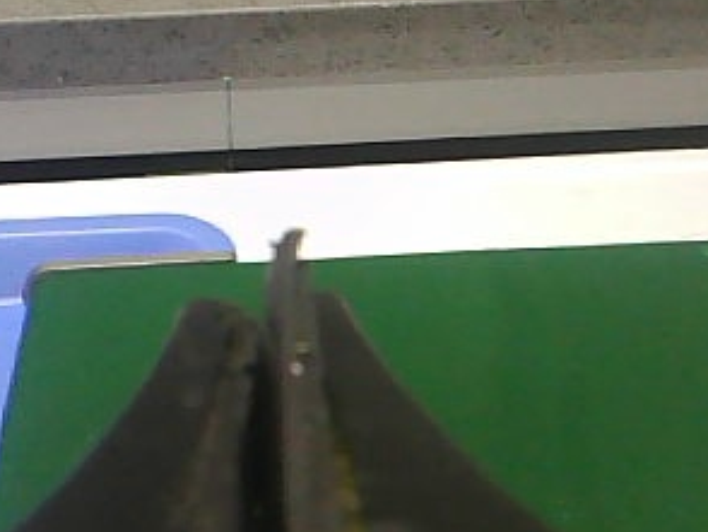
Question: Find out if the spot at column 658, row 362 is farther than 6.9 inches from the camera
(yes/no)
Answer: Yes

Question: Distance of the spot at column 497, row 439 from camera < 40 inches? (yes/no)
Answer: Yes

Question: Determine whether the spot at column 225, row 97 or the spot at column 10, row 422 is closer to the camera.
Answer: The spot at column 10, row 422

Question: How far does the camera sit from the spot at column 355, row 335, in inches?
Answer: About 4.1 inches

